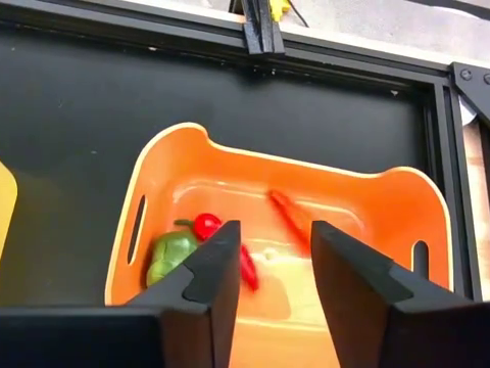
**A hand reaching in from which edge of the photo is more likely to knock the salmon-red bin seen at (376, 194), right or left?**
right

**Suppose a robot must pull the salmon-red bin seen at (376, 194), not push it, so it lines up with the image centre. Which side of the salmon-red bin seen at (376, 194) should the gripper hold, right or left?**
left

